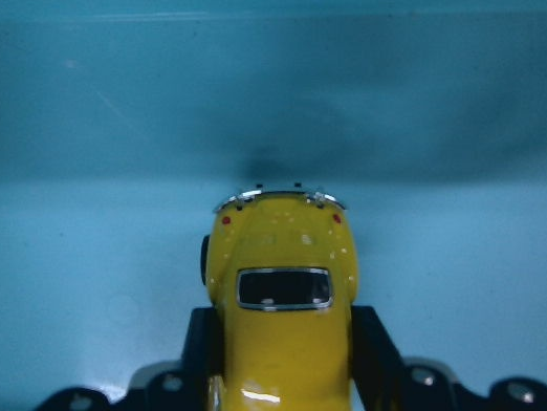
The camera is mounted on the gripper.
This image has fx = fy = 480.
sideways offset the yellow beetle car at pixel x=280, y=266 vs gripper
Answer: Left: 0.3 centimetres.
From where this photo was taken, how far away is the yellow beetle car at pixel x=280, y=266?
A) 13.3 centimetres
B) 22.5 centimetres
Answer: A
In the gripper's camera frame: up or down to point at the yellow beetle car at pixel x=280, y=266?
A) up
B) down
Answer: A
